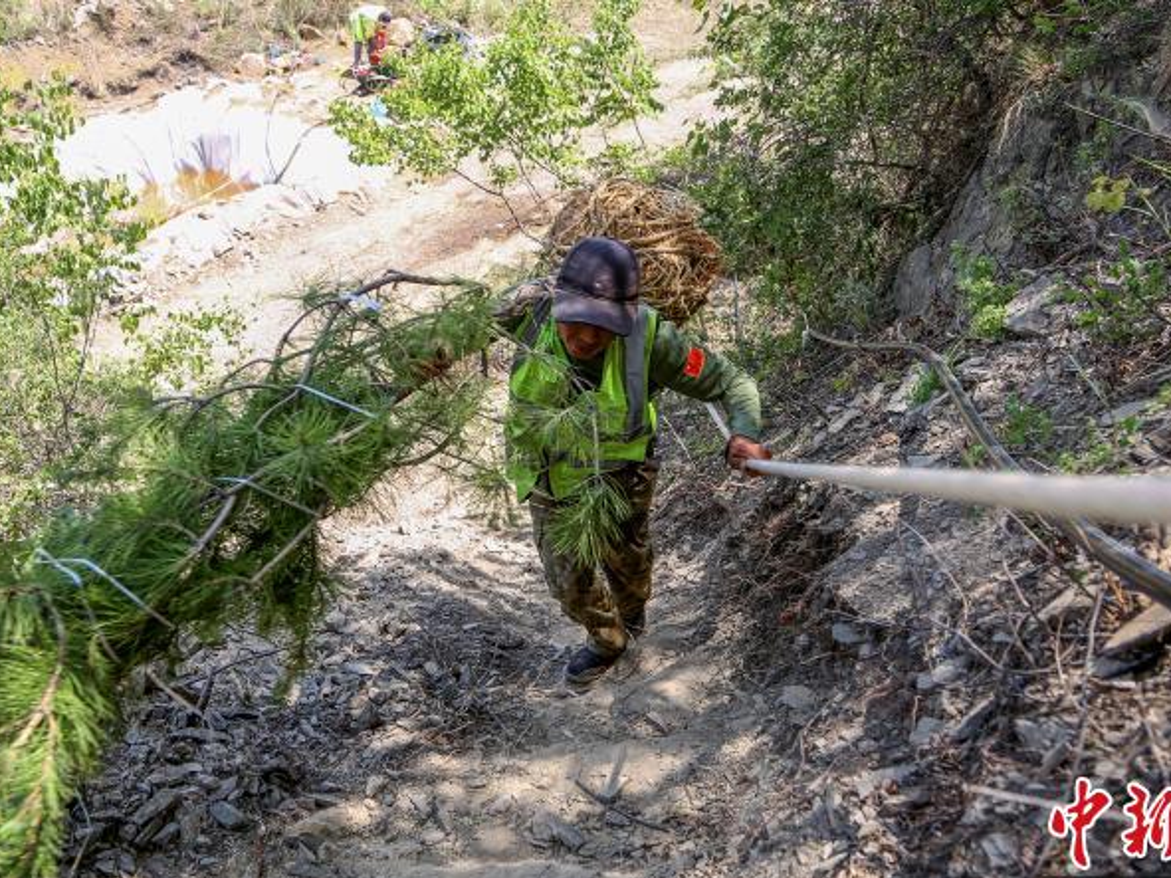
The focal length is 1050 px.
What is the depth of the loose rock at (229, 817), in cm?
305.1
